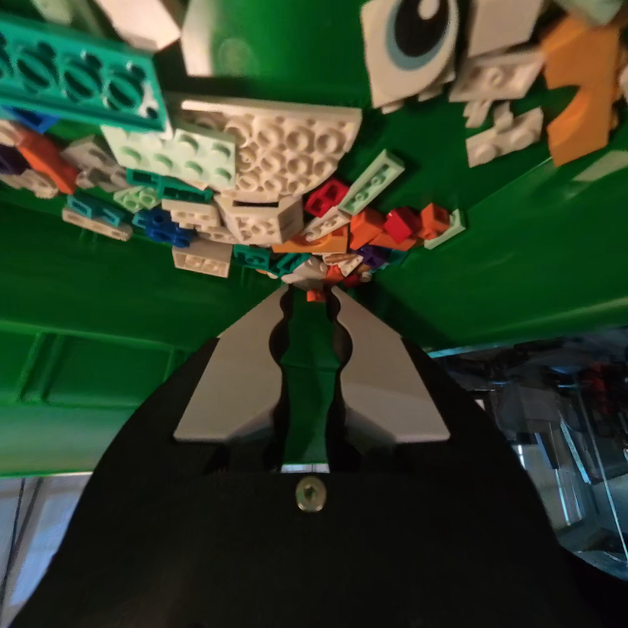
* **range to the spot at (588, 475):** 317.3cm
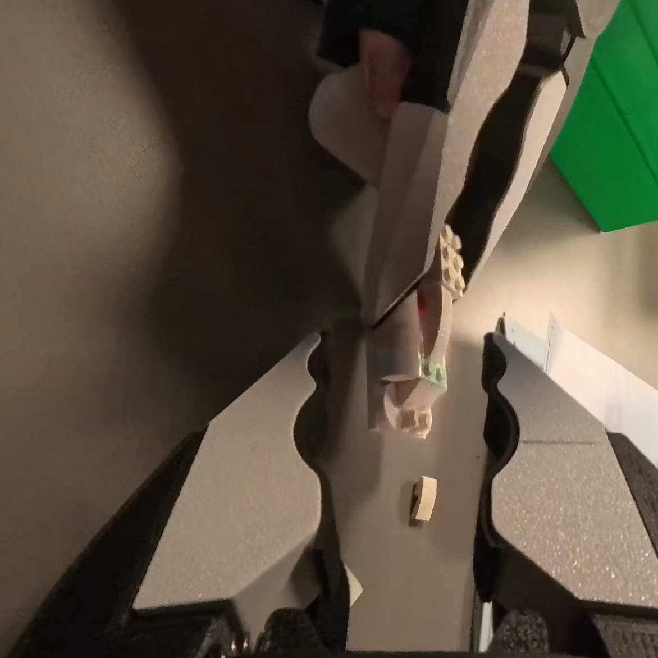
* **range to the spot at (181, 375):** 13.9cm
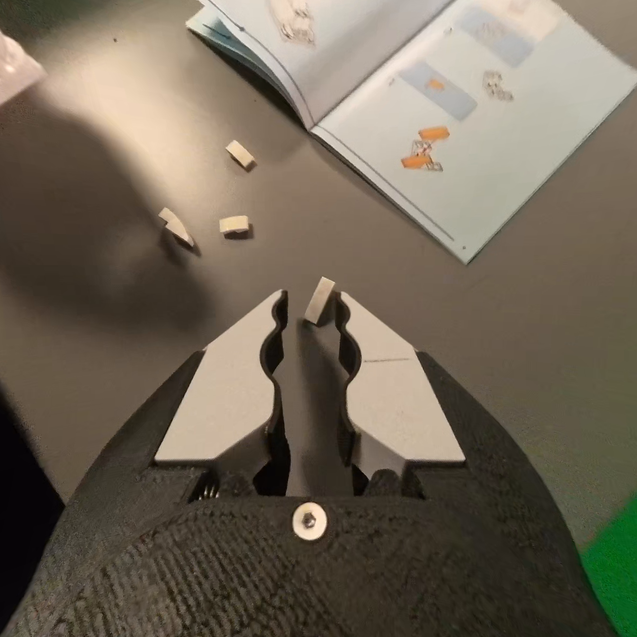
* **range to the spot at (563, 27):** 19.1cm
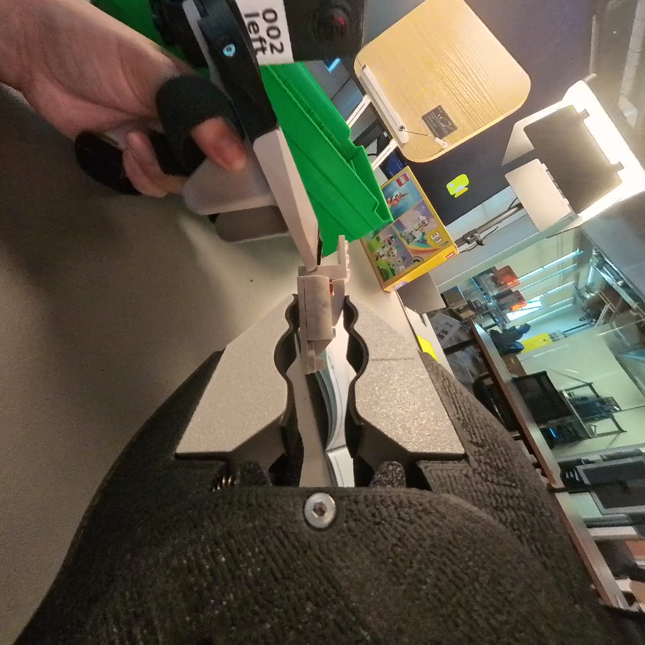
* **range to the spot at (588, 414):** 454.4cm
